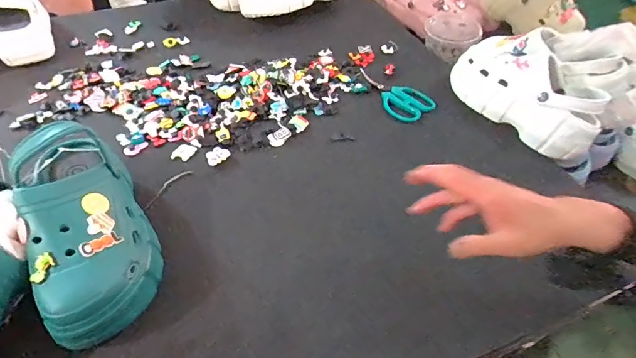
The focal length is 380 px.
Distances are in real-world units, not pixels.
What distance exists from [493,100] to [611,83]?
16.5 centimetres

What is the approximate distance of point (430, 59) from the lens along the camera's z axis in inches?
28.15

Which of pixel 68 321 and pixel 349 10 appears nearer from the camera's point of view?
pixel 68 321

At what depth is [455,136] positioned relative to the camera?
66.0cm

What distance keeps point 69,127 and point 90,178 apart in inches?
2.43

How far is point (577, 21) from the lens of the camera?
3.099 feet

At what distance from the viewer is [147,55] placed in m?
0.776

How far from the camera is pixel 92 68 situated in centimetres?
74.7

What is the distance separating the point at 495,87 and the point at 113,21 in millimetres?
826

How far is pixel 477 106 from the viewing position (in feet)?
2.123

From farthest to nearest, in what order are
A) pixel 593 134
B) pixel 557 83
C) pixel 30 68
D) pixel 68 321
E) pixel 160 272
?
pixel 30 68 → pixel 557 83 → pixel 593 134 → pixel 160 272 → pixel 68 321

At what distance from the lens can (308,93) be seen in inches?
27.41

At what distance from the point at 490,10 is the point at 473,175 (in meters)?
0.888

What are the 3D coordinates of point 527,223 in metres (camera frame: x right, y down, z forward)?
(0.190, 0.041, 0.343)

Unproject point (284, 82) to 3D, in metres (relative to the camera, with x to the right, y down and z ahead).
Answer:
(-0.063, -0.180, 0.711)

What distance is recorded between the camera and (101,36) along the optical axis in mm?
822

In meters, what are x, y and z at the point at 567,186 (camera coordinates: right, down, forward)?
(0.417, 0.012, 0.634)

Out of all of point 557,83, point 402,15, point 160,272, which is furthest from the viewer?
point 402,15

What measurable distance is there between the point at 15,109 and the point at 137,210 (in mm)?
403

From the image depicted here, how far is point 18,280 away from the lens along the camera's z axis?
0.375 metres

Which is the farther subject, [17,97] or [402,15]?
[402,15]

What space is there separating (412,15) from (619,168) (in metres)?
0.628

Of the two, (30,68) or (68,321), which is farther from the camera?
(30,68)
